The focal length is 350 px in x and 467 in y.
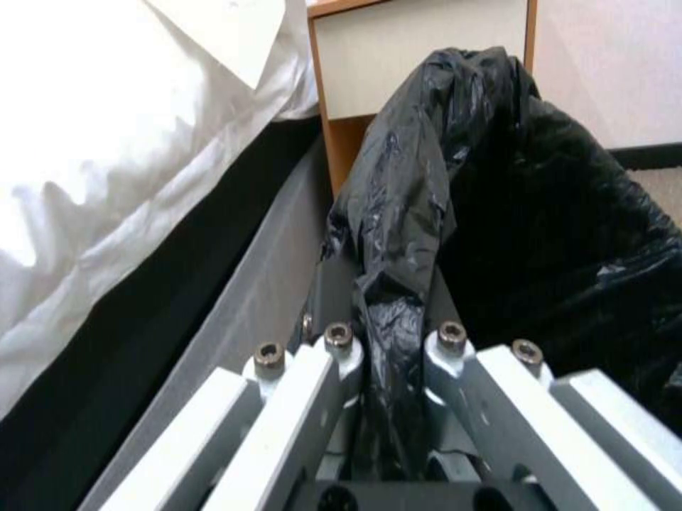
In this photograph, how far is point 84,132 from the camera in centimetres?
27.7

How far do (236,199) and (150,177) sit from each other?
9.31 inches

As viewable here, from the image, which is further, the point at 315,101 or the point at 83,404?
the point at 315,101

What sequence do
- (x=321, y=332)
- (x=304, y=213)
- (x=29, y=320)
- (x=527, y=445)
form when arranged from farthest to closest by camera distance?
1. (x=304, y=213)
2. (x=29, y=320)
3. (x=321, y=332)
4. (x=527, y=445)

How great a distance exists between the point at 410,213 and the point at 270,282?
524 millimetres

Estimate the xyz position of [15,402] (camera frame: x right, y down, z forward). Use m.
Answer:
(-0.239, 0.082, 0.251)

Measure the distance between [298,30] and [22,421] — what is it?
1.639ft

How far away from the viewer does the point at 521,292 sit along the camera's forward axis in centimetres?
21.2

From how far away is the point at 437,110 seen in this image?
13.6cm

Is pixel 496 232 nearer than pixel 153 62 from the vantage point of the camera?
Yes

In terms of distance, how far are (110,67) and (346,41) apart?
1.444 feet

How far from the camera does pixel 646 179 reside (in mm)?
865

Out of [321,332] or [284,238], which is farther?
[284,238]

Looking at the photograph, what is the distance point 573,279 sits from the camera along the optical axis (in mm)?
205

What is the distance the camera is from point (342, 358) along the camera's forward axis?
0.092m

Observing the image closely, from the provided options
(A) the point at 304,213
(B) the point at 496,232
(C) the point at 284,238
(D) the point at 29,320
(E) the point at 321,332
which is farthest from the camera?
(A) the point at 304,213

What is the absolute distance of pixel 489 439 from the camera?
0.252 ft

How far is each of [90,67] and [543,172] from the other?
13.49 inches

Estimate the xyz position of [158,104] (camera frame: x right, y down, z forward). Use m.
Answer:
(-0.183, -0.113, 0.346)

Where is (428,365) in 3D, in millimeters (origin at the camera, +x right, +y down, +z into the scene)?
(23, 22, 89)

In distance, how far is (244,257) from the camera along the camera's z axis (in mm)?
591

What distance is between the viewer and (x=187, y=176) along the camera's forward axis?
0.397 metres

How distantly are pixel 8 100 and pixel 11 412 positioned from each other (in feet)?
0.602
